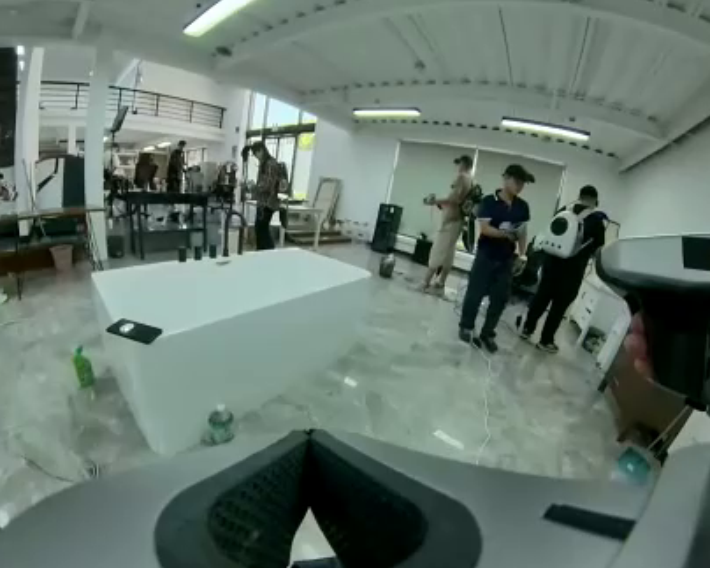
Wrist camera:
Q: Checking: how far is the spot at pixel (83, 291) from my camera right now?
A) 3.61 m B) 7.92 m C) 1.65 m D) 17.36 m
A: C
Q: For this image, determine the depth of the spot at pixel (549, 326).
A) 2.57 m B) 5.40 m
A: A
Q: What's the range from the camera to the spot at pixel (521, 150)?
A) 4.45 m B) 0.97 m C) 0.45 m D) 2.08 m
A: A
